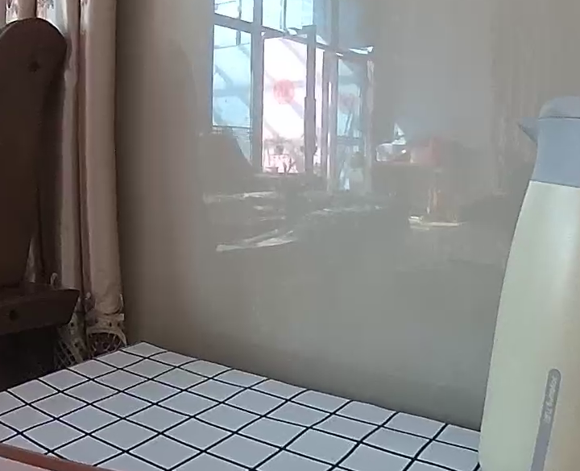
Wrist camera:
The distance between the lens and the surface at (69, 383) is 0.561 m.
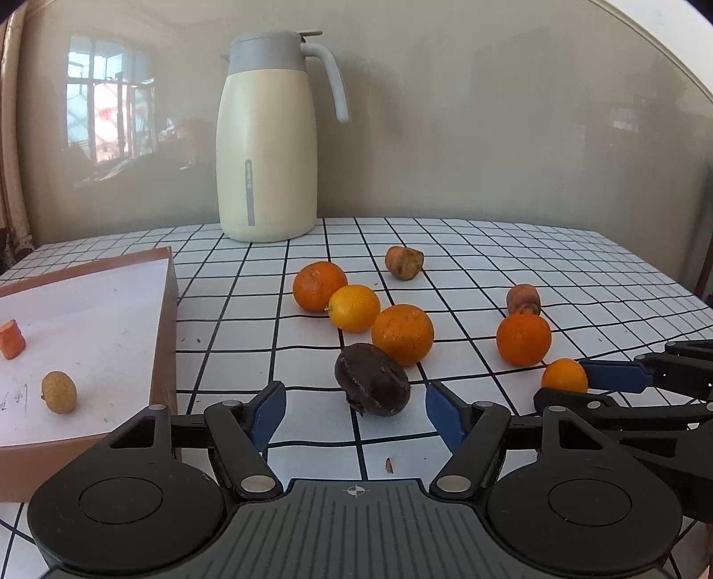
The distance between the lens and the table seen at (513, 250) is 0.414 m.
